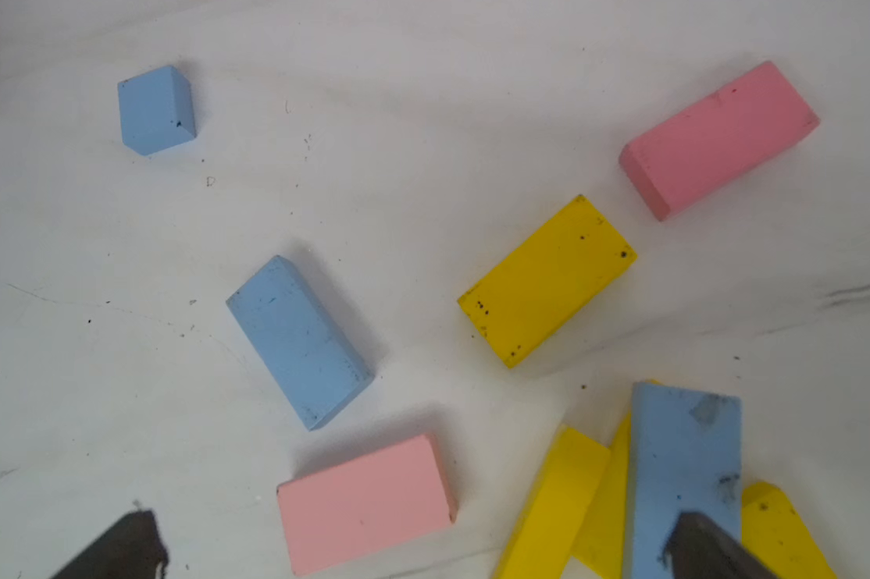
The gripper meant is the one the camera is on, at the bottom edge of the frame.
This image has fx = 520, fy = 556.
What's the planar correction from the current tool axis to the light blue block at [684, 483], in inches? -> right 3.2 and down 1.5
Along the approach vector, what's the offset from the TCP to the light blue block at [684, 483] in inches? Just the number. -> 1.9
